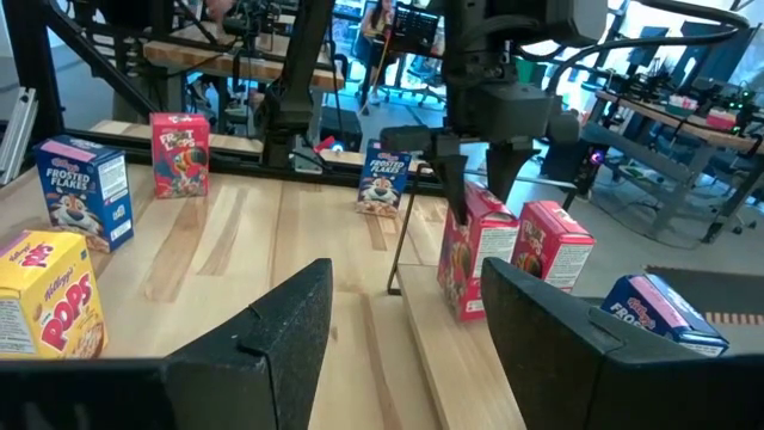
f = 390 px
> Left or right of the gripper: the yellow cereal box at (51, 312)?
left
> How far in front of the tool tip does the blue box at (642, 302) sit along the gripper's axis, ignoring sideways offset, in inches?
6.5
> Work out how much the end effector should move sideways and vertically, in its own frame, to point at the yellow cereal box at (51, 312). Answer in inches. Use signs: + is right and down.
(-9.7, 4.3)
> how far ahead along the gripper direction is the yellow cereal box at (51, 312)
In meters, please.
0.136
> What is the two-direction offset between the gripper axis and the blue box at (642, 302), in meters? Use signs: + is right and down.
(0.197, 0.119)
